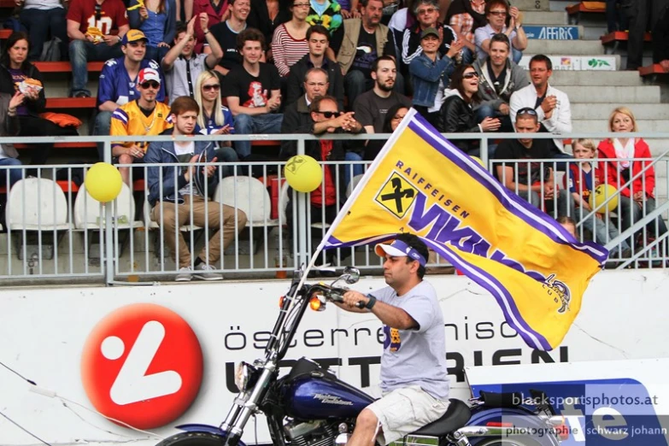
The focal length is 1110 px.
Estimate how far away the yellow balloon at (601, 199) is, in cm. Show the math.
Edge pixels: (603, 183), (603, 213)
Physical size ≈ 27.6 cm
Size in pixels = 213 - 183 = 30 px
Distance from the camera = focal length × physical size / size in pixels = 1110 × 27.6 / 30 = 1021.2 cm
